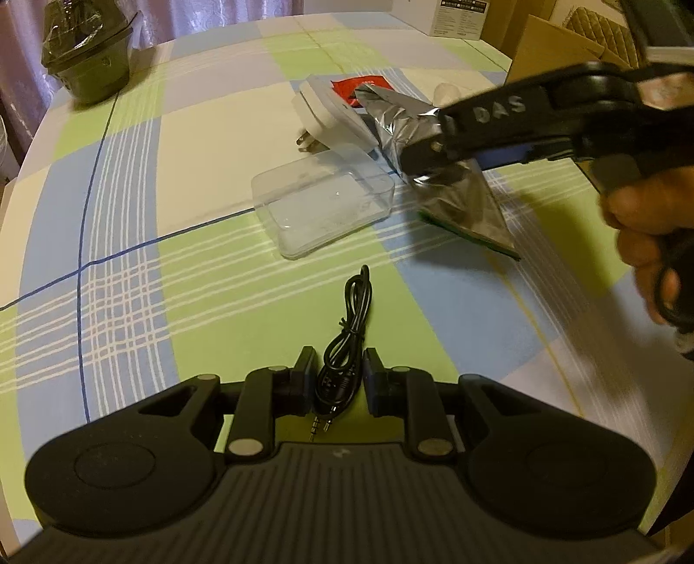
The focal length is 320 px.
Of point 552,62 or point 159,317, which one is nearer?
point 159,317

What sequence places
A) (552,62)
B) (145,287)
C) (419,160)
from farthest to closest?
(552,62)
(145,287)
(419,160)

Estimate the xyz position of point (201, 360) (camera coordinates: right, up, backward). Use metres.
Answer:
(-0.080, -0.047, -0.169)

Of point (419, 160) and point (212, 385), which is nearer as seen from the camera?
point (212, 385)

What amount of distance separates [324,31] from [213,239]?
1.375 feet

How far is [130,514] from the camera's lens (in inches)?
1.37

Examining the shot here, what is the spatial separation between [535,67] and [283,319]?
417 mm

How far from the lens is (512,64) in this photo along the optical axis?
0.329 metres

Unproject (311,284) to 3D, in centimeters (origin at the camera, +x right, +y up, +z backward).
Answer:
(-1.9, -0.4, -19.8)

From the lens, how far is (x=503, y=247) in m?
0.178

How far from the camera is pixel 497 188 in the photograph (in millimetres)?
257

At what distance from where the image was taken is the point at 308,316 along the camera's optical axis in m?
0.188

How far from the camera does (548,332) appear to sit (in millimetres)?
192

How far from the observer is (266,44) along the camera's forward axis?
0.372 meters

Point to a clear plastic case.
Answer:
[325,208]

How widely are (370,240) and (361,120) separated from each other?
100mm

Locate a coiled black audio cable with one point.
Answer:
[348,347]

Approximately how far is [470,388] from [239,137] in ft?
0.882

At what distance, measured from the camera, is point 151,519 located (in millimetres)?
35
